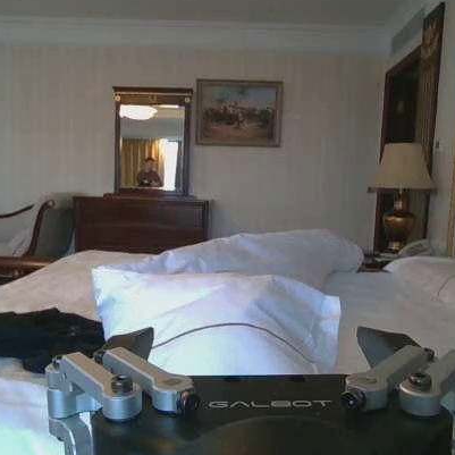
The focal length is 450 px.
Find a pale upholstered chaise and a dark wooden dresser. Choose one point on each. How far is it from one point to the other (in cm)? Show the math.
Pale upholstered chaise: at (38, 230), depth ≈ 341.4 cm
Dark wooden dresser: at (128, 222), depth ≈ 363.3 cm
Gap across the image ≈ 64.9 cm
Depth gap = 363.3 - 341.4 = 21.9 cm
Total distance = sqrt(gap across the image^2 + depth gap^2) = sqrt(64.9^2 + 21.9^2) = 68.5 cm
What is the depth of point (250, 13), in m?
3.61
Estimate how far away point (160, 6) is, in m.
3.55
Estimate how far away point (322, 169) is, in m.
3.98
